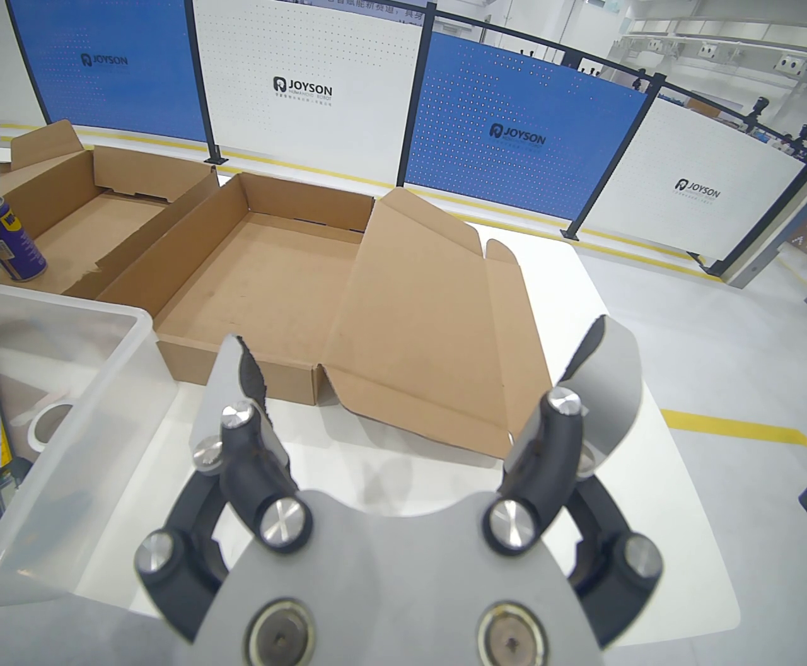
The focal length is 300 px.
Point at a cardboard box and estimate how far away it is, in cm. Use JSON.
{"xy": [418, 327], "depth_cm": 33.6}
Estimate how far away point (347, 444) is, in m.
0.277
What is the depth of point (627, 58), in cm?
218.0
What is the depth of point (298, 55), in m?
1.817
